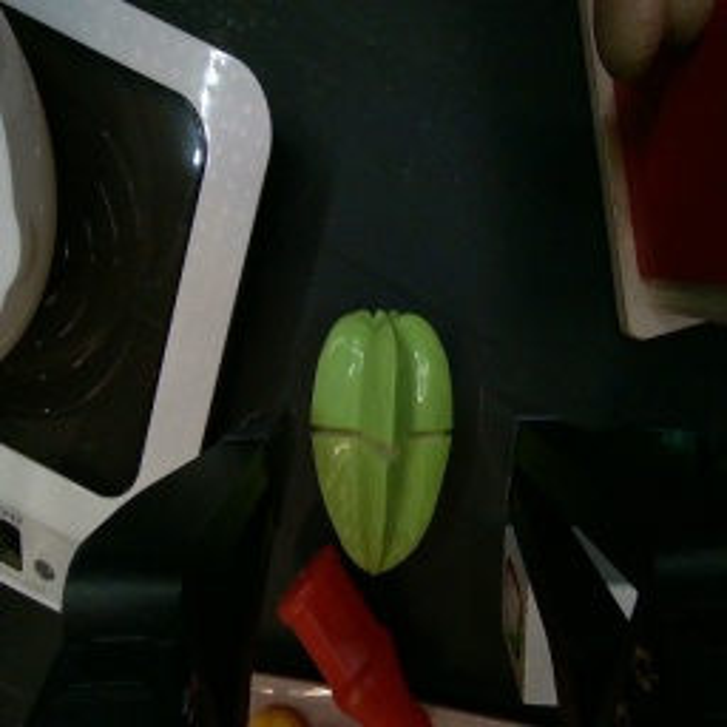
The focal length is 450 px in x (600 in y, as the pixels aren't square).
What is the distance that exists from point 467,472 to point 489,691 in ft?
0.230

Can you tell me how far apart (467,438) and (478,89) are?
9.8cm

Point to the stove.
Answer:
(117, 257)

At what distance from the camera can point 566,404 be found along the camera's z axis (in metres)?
0.170

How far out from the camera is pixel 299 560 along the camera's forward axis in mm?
184

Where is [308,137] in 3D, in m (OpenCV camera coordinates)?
(-0.022, -0.064, 0.170)

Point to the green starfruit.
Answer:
[381,427]

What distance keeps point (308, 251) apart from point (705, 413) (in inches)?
6.20

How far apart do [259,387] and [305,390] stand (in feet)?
0.062

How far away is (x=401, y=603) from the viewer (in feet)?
0.600

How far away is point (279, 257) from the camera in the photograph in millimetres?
175

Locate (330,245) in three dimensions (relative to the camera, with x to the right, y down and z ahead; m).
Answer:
(-0.014, -0.034, 0.173)

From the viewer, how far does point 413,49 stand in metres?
0.164

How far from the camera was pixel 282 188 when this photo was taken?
0.566 feet

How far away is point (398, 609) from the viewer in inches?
7.22

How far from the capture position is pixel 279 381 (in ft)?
0.591
